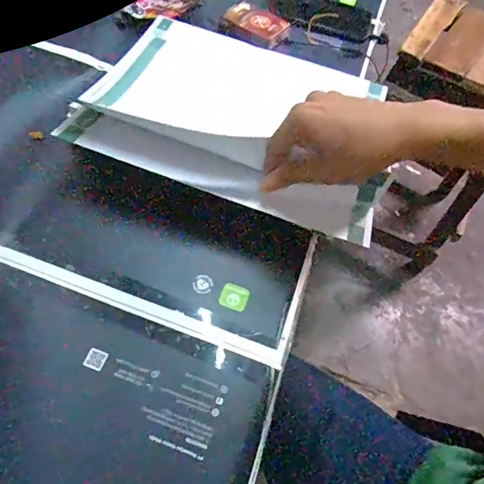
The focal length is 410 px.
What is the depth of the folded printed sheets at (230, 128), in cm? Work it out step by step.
Edge pixels: (97, 81), (390, 183)
Actual size ≈ 35.5 cm
Size in pixels = √((390 - 97)² + (183 - 81)²) = 310 px
Depth = focal length × actual size / size in pixels = 410 × 35.5 / 310 = 47.0 cm
